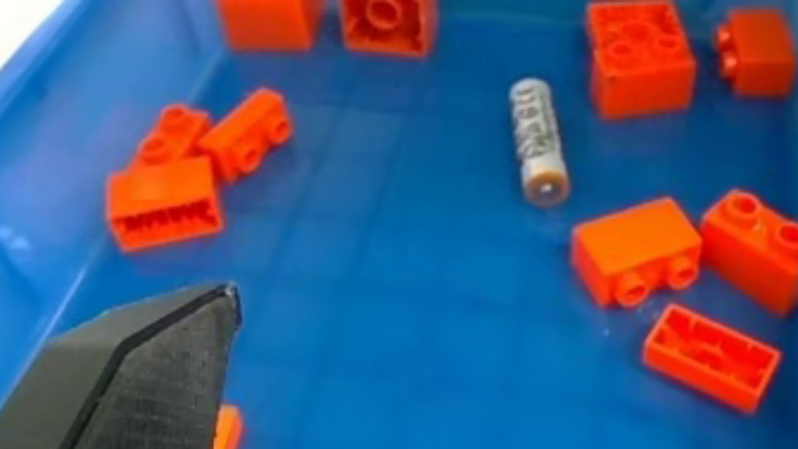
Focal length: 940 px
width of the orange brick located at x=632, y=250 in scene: 2 cm.
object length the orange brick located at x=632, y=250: 3 cm.
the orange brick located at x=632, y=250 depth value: 25 cm.
